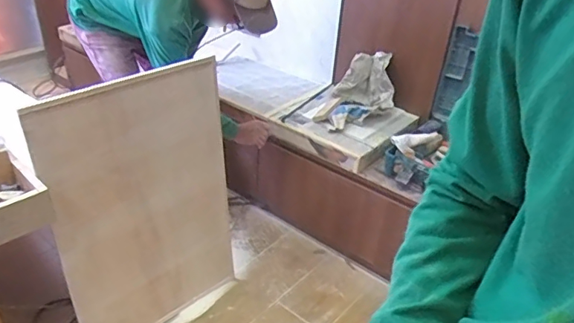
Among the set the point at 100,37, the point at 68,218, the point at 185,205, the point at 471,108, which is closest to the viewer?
the point at 471,108

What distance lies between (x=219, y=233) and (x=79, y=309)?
0.533 m

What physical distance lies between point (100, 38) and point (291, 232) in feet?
3.528

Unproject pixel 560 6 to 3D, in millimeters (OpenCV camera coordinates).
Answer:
(134, -76, 255)

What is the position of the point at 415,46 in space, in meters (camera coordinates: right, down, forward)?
(0.479, -0.432, 1.902)

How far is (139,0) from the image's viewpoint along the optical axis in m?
1.589

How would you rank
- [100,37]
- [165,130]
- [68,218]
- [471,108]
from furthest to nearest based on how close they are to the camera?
[100,37] → [165,130] → [68,218] → [471,108]

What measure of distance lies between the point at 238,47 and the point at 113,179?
1.373 meters

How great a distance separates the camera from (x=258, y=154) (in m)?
2.023

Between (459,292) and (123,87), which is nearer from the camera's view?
(459,292)

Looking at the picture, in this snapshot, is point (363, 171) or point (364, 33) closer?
point (363, 171)

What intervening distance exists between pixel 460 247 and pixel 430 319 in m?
0.065

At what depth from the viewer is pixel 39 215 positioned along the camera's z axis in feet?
3.654

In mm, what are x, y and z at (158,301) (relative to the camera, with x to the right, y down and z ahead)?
(-425, 462, 1586)

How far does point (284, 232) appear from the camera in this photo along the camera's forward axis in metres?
2.096

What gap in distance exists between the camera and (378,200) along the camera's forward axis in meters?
1.721

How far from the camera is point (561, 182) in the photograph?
0.252 m

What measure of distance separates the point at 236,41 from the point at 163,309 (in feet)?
4.721

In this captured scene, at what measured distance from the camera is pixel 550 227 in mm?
271

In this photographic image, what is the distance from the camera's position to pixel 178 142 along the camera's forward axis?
144.1 cm

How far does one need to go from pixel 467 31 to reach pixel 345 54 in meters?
0.501

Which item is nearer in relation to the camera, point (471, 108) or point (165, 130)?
point (471, 108)

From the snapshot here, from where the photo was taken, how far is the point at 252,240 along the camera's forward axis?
2.030 meters
